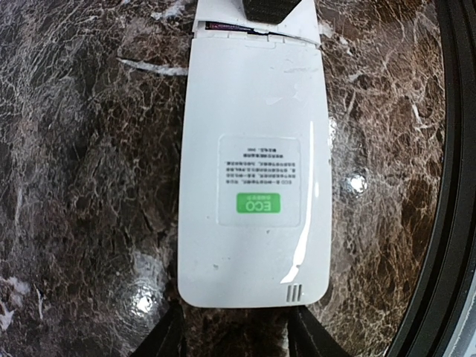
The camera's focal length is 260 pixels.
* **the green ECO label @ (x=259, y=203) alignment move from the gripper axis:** right by 0.7 centimeters, then up by 4.5 centimeters
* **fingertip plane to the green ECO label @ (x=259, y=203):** 1.2 centimeters
